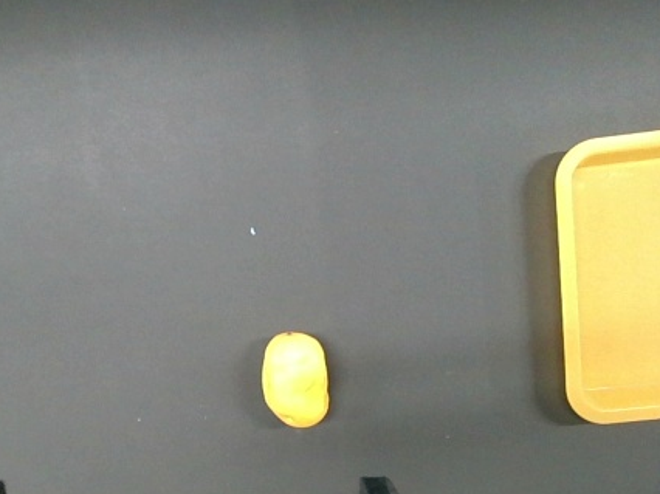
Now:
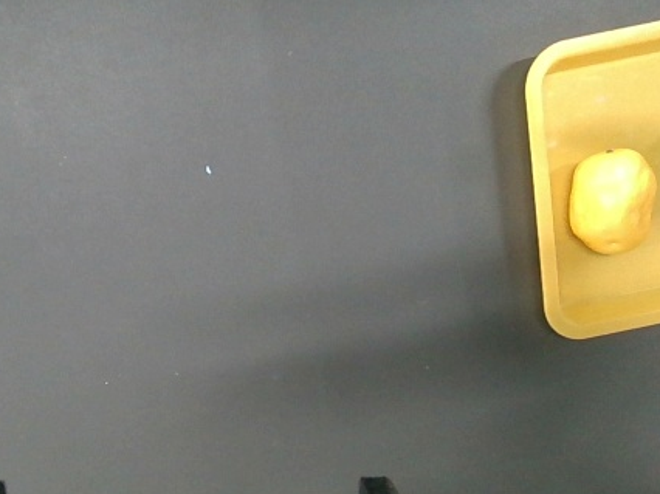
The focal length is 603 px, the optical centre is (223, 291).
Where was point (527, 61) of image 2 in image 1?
[559, 154]
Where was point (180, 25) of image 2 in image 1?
[239, 101]
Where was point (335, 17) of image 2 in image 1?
[380, 103]
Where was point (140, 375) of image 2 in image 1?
[171, 415]
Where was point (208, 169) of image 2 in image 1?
[252, 230]
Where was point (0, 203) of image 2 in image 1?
[62, 245]
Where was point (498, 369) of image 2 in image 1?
[518, 445]
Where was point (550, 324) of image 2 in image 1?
[573, 406]
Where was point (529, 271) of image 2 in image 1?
[553, 352]
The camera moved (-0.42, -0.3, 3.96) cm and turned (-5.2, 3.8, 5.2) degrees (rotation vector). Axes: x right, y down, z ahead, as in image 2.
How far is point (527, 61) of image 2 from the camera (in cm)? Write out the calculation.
In image 1: (559, 154)
Lens distortion: small
Corrected for the turn = (559, 154) rotated by (5.2, -3.8, -5.2) degrees = (501, 73)
Parallax in x = 501 - 527 = -26 px
Pixels from centre = 501 - 223 = 278 px
Depth = (focal length * move right - pixels from centre * move ahead) / parallax = (603 * (-0.42) - 278 * 3.96) / (-26) = (-253.26 - 1100.88) / (-26) = -1354.14 / (-26) = 52.1 cm
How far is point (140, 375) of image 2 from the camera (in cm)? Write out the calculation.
In image 1: (171, 415)
Lens distortion: small
Corrected for the turn = (171, 415) rotated by (5.2, -3.8, -5.2) degrees = (140, 366)
Parallax in y = 366 - 375 = -9 px, too small to triangulate
Estimated depth ~ 57.0 cm
